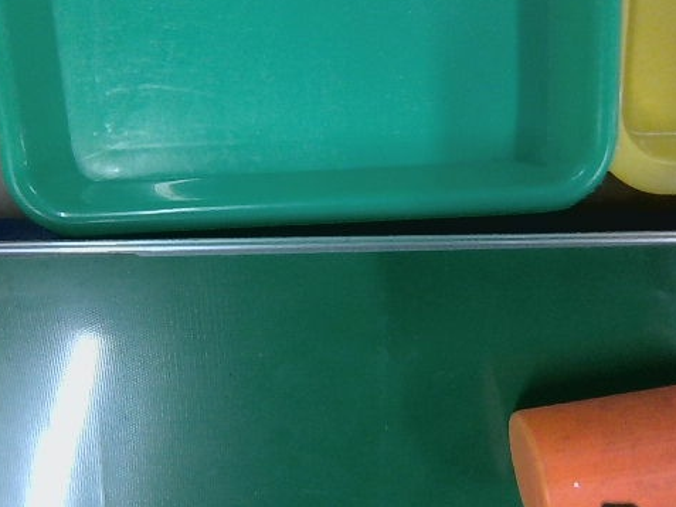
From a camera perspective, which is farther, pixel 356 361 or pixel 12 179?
pixel 12 179

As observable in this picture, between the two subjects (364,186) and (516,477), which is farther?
(364,186)

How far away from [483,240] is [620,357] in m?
0.072

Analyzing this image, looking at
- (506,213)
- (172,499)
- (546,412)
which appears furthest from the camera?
(506,213)

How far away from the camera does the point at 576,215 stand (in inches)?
11.65

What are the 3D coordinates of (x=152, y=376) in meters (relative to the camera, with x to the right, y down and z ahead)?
(-0.069, 0.046, 0.245)

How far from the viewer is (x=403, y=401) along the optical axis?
0.817 feet

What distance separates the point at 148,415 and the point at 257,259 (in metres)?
0.074

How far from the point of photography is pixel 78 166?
0.292 meters

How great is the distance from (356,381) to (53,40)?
19.0 cm

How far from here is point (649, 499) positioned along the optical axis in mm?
223

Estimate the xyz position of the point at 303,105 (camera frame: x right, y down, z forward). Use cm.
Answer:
(-1.5, -6.4, 28.8)

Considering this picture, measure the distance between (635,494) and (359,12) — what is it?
0.215 meters

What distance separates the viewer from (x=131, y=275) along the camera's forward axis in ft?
0.782

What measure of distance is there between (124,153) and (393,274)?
135 millimetres

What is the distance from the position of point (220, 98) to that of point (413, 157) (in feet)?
0.286

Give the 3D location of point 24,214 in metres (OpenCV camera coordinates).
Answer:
(-0.130, -0.016, 0.275)

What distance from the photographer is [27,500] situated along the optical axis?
25.2cm

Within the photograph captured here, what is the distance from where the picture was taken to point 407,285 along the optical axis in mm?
241

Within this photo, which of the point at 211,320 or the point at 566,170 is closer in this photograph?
the point at 211,320

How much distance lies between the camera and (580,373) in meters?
0.250

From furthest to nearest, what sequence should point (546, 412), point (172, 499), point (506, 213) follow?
point (506, 213) > point (172, 499) > point (546, 412)

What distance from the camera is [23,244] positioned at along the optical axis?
9.55 inches
